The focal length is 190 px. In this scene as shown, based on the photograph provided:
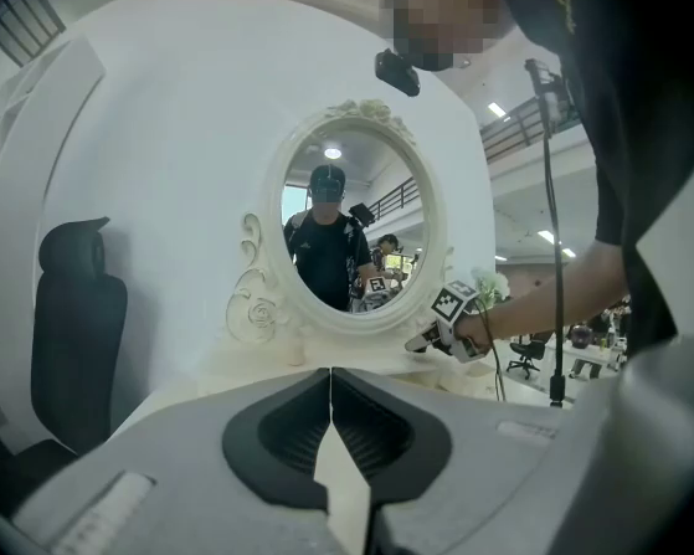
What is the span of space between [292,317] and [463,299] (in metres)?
0.377

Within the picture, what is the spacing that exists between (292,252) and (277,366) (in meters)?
0.259

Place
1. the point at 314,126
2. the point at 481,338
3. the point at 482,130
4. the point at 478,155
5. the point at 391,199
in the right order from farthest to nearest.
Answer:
the point at 482,130 > the point at 478,155 > the point at 391,199 > the point at 314,126 > the point at 481,338

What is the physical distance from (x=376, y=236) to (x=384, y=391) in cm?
48.0

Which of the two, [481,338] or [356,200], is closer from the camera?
[481,338]

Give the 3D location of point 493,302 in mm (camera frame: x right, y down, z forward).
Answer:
(461, 77, 509)

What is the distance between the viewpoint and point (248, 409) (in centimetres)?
5.9

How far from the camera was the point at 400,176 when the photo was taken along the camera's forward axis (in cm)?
52.5

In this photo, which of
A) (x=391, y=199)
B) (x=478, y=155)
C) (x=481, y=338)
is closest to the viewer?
(x=481, y=338)

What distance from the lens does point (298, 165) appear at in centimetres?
41.8

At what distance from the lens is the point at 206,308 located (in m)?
0.354

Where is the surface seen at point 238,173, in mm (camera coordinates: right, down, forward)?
(-249, -245, 365)

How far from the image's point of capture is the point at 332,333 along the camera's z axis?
44.1 cm

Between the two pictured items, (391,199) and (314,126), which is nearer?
(314,126)

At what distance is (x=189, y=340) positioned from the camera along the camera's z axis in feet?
1.120

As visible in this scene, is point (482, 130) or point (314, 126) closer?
point (314, 126)

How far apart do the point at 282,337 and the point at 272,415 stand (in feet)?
1.248

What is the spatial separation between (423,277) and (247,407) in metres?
0.554

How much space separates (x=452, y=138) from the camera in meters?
0.600

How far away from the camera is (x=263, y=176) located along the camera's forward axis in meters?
0.382

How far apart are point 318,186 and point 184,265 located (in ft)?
1.235

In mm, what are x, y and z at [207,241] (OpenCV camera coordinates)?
(-307, -81, 351)

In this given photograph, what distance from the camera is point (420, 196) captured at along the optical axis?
54.5 centimetres
